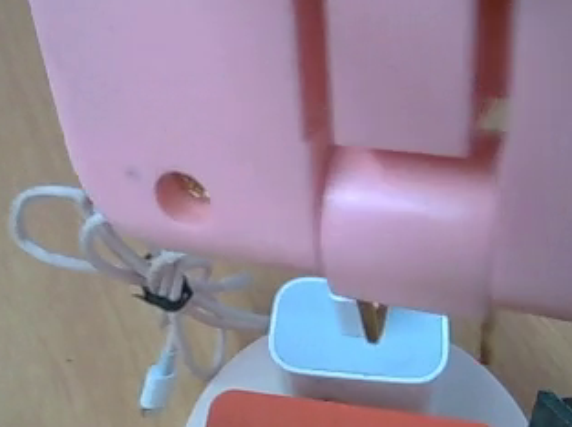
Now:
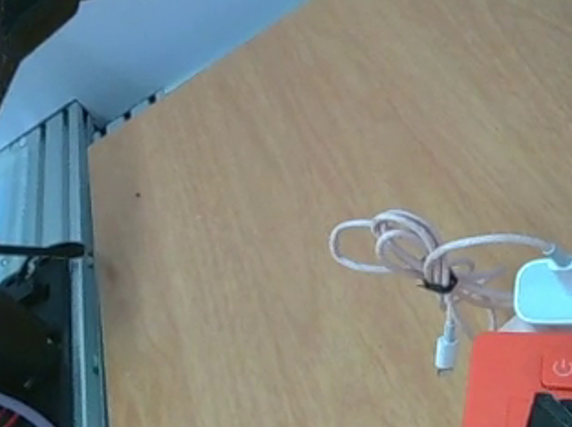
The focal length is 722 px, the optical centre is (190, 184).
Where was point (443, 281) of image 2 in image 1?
[171, 294]
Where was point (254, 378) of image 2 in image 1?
out of view
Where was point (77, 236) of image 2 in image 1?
out of view
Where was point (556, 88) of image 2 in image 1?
hidden
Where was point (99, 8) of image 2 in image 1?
out of view
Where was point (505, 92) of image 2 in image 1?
hidden
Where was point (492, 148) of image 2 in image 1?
hidden
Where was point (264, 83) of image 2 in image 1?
out of view
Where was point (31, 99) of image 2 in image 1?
out of view
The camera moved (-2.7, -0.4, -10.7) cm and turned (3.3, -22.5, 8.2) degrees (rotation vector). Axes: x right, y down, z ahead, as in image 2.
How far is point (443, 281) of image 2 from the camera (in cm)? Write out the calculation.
In image 1: (171, 294)
Lens distortion: small
Corrected for the turn = (171, 294) rotated by (-3.3, 22.5, -8.2) degrees = (489, 327)
Parallax in x = 489 - 443 = 46 px
Pixels from centre = 489 - 190 = 299 px
Depth = (focal length * move right - pixels from centre * move ahead) / parallax = (722 * (-2.7) - 299 * (-10.7)) / 46 = (-1949.4 - (-3199.3)) / 46 = 1249.9 / 46 = 27.2 cm
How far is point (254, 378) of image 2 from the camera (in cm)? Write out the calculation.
In image 1: out of view, so can't triangulate
Depth ≈ 39.7 cm
